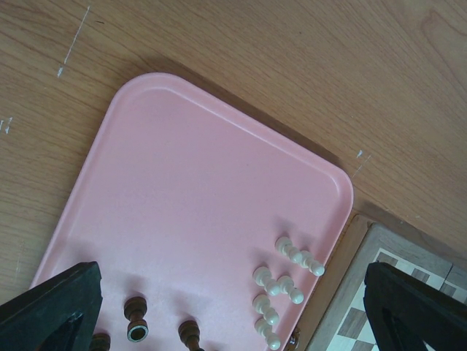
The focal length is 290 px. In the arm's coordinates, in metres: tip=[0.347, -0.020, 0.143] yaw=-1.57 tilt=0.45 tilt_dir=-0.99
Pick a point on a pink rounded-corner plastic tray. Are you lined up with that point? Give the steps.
Pink rounded-corner plastic tray: pixel (188, 189)
Going straight down, the gripper lands at: (168, 192)
Offset right in the image ≈ 0.015 m
Offset up in the image ≈ 0.001 m
Image right, in the arm's axes = (cos(yaw), sin(yaw)) = (cos(-1.57), sin(-1.57)) = (0.001, -1.000)
Image up, in the arm's axes = (-sin(yaw), cos(yaw)) = (1.000, 0.001)
Move = offset right × image right + offset up × image up = 0.015 × (0.001, -1.000) + 0.001 × (1.000, 0.001) = (0.001, -0.015) m
Goal = tip + move = (0.347, -0.020) + (0.001, -0.015) = (0.348, -0.035) m
Distance to move = √(0.001² + (-0.015)²) = 0.015 m
Lined up (within 0.02 m)? 0.015 < 0.02, so yes
